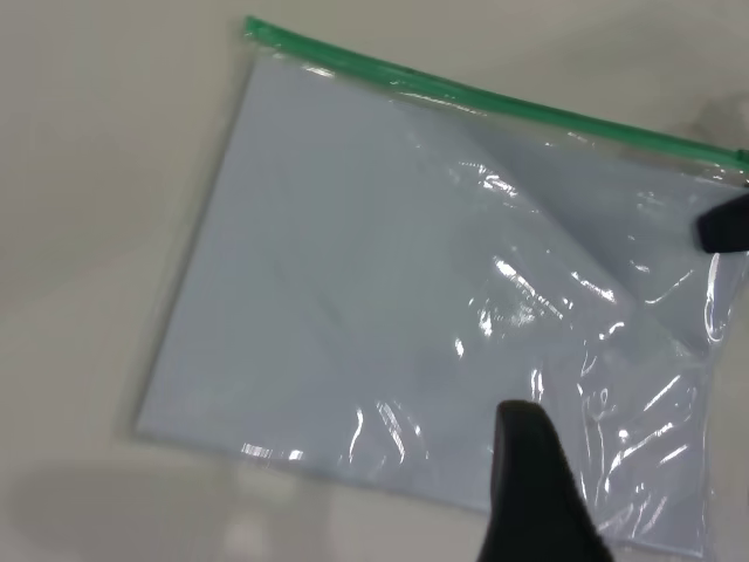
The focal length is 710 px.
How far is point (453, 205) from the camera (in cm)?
40.1
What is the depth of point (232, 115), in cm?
39.6
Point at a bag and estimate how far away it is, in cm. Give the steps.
Pixel: (387, 282)
Endpoints: (197, 227), (716, 349)
Apparent size = sqrt((716 - 197)**2 + (349 - 227)**2) = 533 px
Actual size ~ 29.8 cm
Depth = focal length * actual size / apparent size = 710 * 29.8 / 533 = 39.7 cm
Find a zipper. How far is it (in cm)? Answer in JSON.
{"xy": [469, 91], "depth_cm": 42.1}
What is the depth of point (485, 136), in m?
0.414
